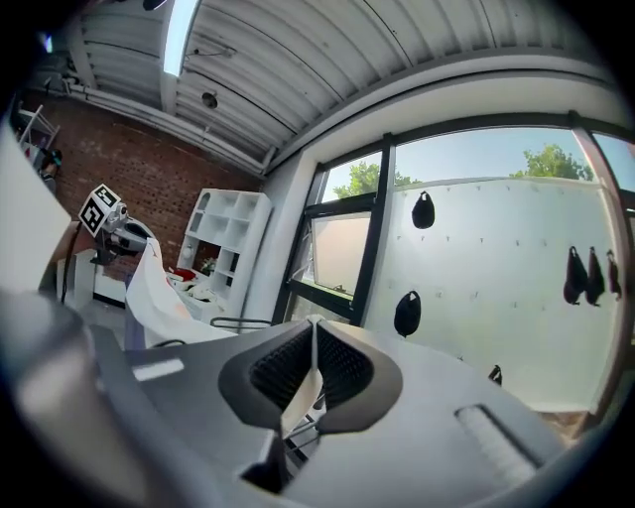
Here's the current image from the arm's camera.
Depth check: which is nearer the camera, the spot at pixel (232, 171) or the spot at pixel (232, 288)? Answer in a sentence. Of the spot at pixel (232, 171) and the spot at pixel (232, 288), the shallower in depth is the spot at pixel (232, 288).
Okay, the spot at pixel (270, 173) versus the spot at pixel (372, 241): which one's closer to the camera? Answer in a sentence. Of the spot at pixel (270, 173) and the spot at pixel (372, 241), nearest the camera position is the spot at pixel (372, 241).
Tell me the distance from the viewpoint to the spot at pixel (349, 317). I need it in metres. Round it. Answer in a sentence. From where the picture was taken, the spot at pixel (349, 317) is about 0.9 meters away.
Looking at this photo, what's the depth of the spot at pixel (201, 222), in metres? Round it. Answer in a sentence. The distance between the lens and the spot at pixel (201, 222) is 1.5 meters.
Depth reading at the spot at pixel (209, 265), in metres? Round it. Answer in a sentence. The image puts the spot at pixel (209, 265) at a depth of 1.5 meters.
